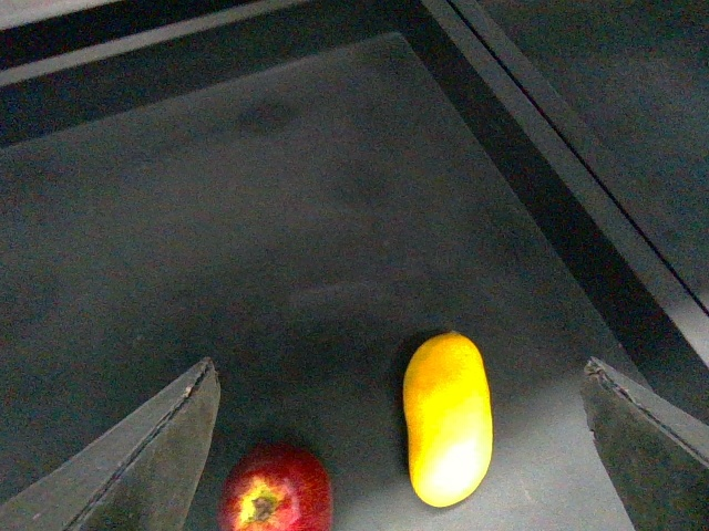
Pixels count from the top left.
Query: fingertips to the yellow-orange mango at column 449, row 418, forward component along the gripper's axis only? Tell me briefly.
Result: Something like 5.3 in.
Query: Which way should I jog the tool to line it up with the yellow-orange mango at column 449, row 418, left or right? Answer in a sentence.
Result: Pretty sure it's right.
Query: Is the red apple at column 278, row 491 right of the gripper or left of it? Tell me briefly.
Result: From what I can see, left.
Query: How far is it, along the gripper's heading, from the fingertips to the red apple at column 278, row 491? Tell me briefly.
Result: About 3.4 in.
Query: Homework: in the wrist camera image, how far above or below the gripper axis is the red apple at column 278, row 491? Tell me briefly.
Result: A correction of 7.0 in down.
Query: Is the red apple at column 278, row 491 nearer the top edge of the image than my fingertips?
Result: No.
